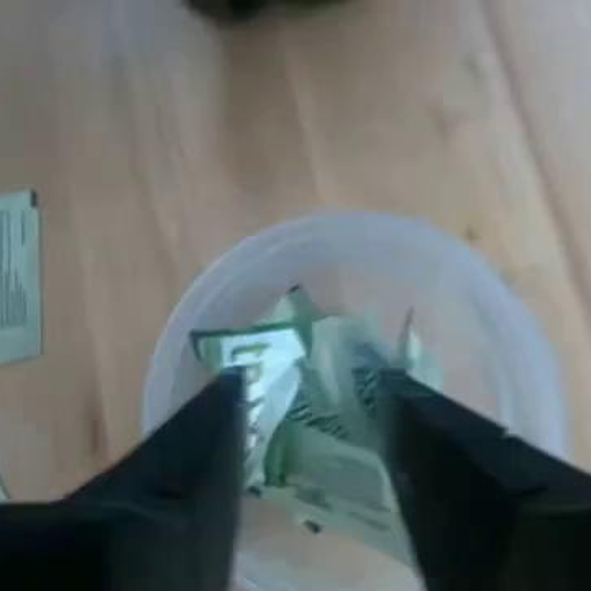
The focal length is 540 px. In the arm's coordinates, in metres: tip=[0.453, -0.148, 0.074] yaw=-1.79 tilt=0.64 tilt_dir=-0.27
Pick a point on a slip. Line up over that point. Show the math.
Slip: pixel (258, 352)
Where the gripper would land: (301, 401)
Gap right in the picture ≈ -0.012 m
Gap up in the picture ≈ 0.012 m
Picture right, in the arm's axes = (cos(yaw), sin(yaw)) = (cos(-1.79), sin(-1.79)) = (-0.217, -0.976)
Picture up, in the arm's axes = (-sin(yaw), cos(yaw)) = (0.976, -0.217)
Move = gap right * picture right + gap up * picture up = -0.012 * (-0.217, -0.976) + 0.012 * (0.976, -0.217) = (0.014, 0.009) m
Target = tip + move = (0.453, -0.148) + (0.014, 0.009) = (0.467, -0.139) m
Length of the move = sqrt(0.014^2 + 0.009^2) = 0.017 m
Lined up to begin with (within 0.02 m)? 0.017 < 0.02, so yes
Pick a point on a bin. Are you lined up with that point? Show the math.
Bin: pixel (506, 355)
Where the gripper would land: (301, 401)
Gap right in the picture ≈ 0.079 m
Gap up in the picture ≈ 0.022 m
Picture right, in the arm's axes = (cos(yaw), sin(yaw)) = (cos(-1.79), sin(-1.79)) = (-0.217, -0.976)
Picture up, in the arm's axes = (-sin(yaw), cos(yaw)) = (0.976, -0.217)
Move = gap right * picture right + gap up * picture up = 0.079 * (-0.217, -0.976) + 0.022 * (0.976, -0.217) = (0.004, -0.082) m
Target = tip + move = (0.453, -0.148) + (0.004, -0.082) = (0.457, -0.230) m
Length of the move = sqrt(0.004^2 + (-0.082)^2) = 0.082 m
Lined up (within 0.02 m)? 0.082 >= 0.02, so no
